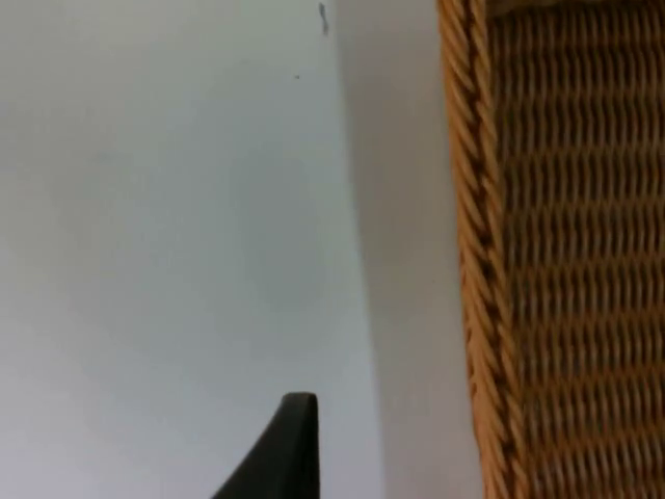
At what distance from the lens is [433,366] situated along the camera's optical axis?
0.283 metres

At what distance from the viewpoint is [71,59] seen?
0.833ft

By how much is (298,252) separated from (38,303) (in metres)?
0.104

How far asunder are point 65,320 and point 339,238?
0.115m

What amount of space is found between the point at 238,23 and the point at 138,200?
8.4 cm

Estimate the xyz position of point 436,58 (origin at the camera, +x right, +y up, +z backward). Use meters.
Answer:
(0.044, 0.089, -0.283)

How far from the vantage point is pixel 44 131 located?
0.827 ft

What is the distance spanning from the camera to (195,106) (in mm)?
263

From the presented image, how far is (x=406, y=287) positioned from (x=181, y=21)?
14.6 cm

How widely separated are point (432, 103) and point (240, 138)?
8.6cm

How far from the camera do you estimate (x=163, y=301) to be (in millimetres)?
260

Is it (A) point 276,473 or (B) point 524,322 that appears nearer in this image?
(A) point 276,473

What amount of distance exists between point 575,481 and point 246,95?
221 millimetres

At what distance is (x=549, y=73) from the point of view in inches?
10.88

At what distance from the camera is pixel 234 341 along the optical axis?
26.6cm

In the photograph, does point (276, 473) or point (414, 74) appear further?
point (414, 74)

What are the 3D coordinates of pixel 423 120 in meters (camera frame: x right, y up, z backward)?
(0.038, 0.062, -0.282)

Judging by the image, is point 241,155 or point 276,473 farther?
point 241,155

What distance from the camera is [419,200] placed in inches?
11.08

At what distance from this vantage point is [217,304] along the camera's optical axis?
0.264 metres

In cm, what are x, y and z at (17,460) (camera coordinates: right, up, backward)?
(-12.4, -7.7, -25.0)
